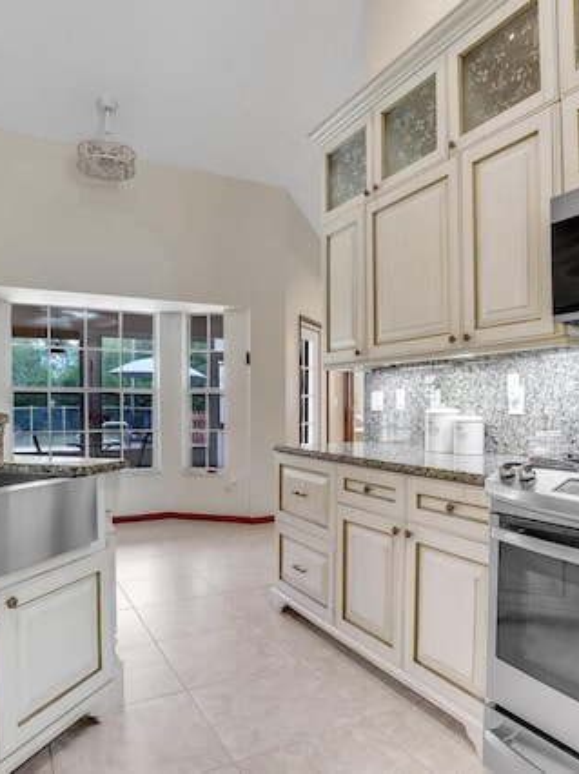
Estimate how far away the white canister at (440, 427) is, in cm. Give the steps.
Endpoints: (442, 406), (442, 453)
Actual span ≈ 21.0 cm
Apparent span = 453 − 406 = 47 px
Focal length ≈ 580 px
Depth = focal length × actual span ÷ apparent span = 580 × 21.0 ÷ 47 = 259.1 cm
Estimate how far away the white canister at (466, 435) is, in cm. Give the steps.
Endpoints: (469, 414), (469, 456)
Actual span ≈ 17.7 cm
Apparent span = 456 − 414 = 42 px
Depth = focal length × actual span ÷ apparent span = 580 × 17.7 ÷ 42 = 244.4 cm
